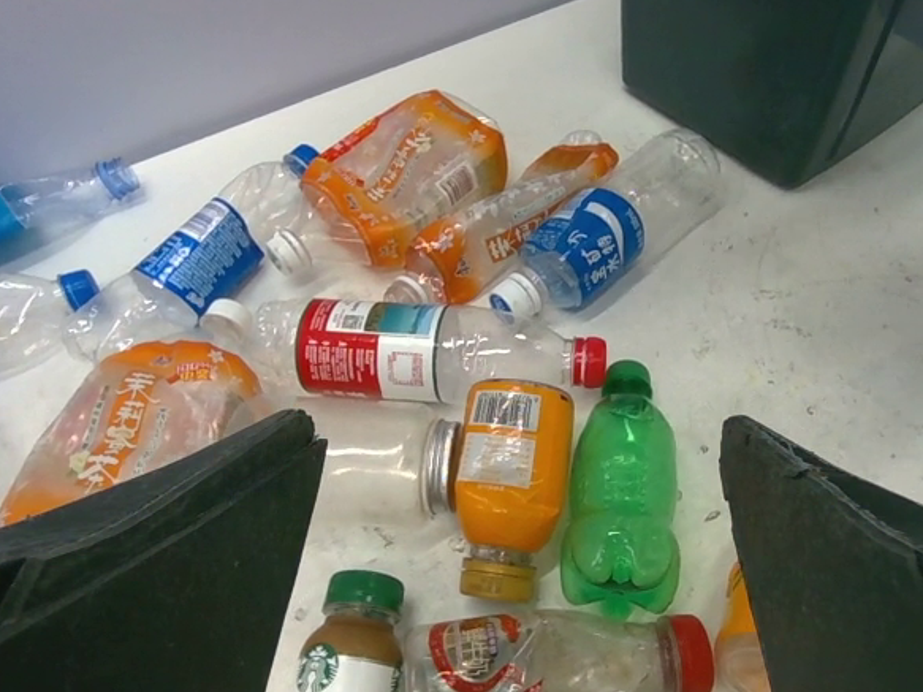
Answer left or right: which side of the green bottle at pixel (619, 545) is the hand on in the photo? Answer: left
Looking at this image, if the gripper moves 8 cm forward, will the fingertips travel beyond the orange bottle at pixel (521, 412)? Return a boolean. Answer: False
What is the camera-frame offset (left/right, up/down, forward/back) of the orange bottle at pixel (521, 412) relative to the green bottle at pixel (619, 545)? Report lengths in cm. Answer: left 4.9 / up 6.2 / forward 3.6
